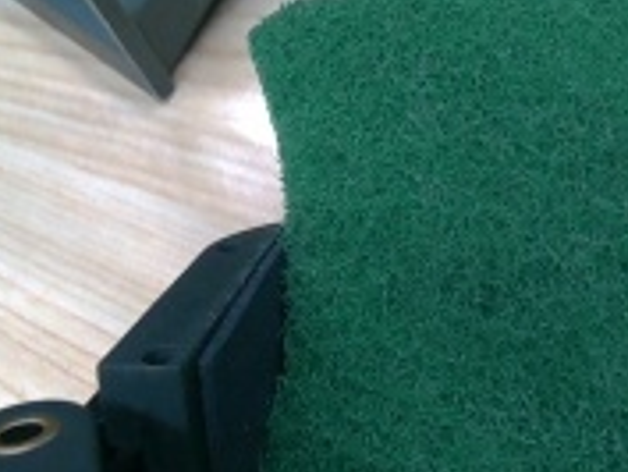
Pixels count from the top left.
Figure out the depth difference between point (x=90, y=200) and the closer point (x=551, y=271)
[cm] 7.6 centimeters
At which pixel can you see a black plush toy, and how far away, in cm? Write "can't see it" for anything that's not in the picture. can't see it
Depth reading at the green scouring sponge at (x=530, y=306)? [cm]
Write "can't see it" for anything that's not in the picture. 8.4 centimeters
